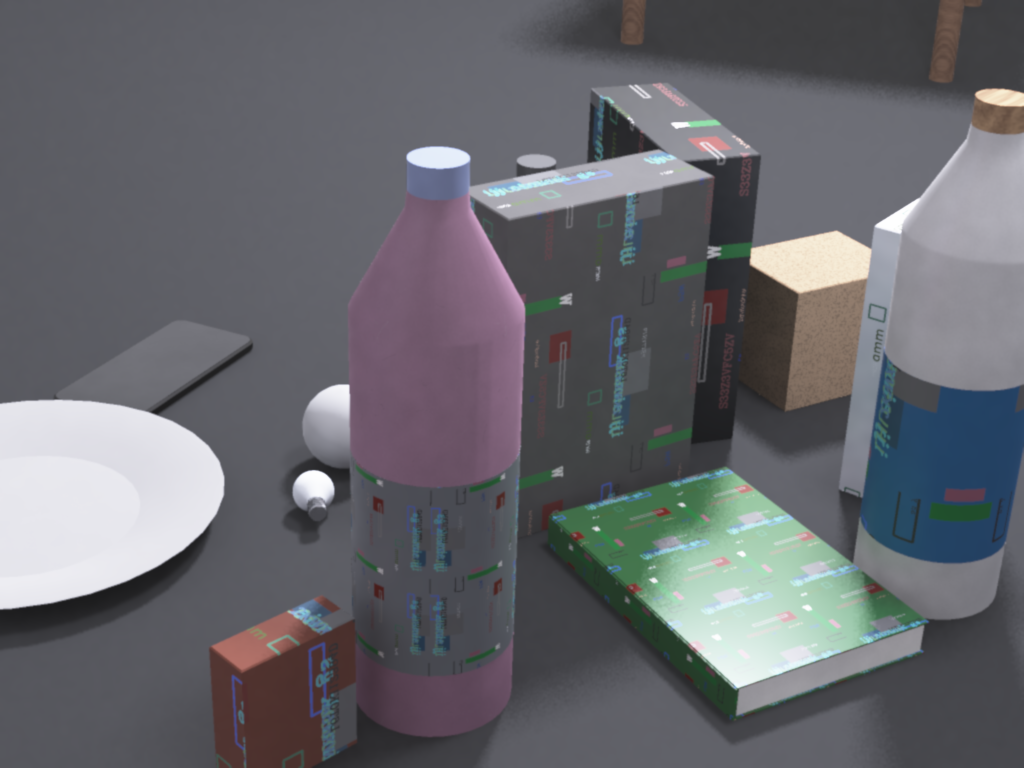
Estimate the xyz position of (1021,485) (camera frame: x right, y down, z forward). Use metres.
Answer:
(0.350, 0.070, 1.174)

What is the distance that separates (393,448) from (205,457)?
0.33m

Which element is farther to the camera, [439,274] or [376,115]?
[376,115]

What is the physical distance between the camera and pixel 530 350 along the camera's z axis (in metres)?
1.03

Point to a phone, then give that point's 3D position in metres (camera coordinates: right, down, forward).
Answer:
(160, 367), at (-0.263, -0.012, 1.276)

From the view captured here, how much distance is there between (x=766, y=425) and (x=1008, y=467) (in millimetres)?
271

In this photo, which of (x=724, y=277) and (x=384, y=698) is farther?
(x=724, y=277)

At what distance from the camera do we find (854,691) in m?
0.96

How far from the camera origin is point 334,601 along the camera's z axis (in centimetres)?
102.5

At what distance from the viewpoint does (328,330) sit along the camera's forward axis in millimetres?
1361

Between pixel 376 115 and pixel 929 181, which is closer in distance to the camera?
pixel 929 181

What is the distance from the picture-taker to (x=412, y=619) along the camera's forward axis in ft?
2.89

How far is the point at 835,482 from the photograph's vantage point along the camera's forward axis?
1170mm

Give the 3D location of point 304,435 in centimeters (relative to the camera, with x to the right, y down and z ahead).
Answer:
(-14.0, 3.5, 115.2)

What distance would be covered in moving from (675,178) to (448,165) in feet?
0.93

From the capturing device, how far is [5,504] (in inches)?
43.50

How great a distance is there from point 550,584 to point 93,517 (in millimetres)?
297

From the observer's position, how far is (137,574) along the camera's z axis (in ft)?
3.32

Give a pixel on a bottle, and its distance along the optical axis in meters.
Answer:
(435, 462), 0.838 meters
